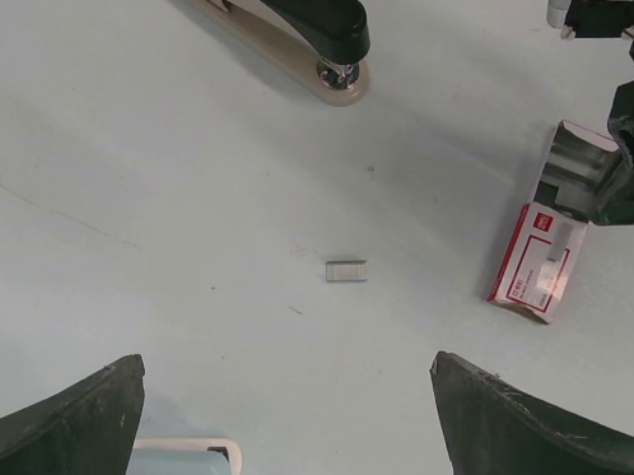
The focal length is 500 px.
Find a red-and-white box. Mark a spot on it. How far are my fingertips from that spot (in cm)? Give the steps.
Where the fingertips would meet: pixel (285, 355), depth ≈ 14.9 cm
Red-and-white box: pixel (546, 241), depth ≈ 31.0 cm
Forward = object depth - fingertip depth = 31.0 - 14.9 = 16.1 cm
Right of the fingertips ≈ 16.2 cm
Down from the fingertips ≈ -5.2 cm
Straight-line distance = √(forward² + right² + down²) = √(16.1² + 16.2² + (-5.2)²) = 23.4 cm
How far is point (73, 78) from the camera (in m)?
0.333
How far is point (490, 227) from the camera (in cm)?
32.2
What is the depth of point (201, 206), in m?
0.327
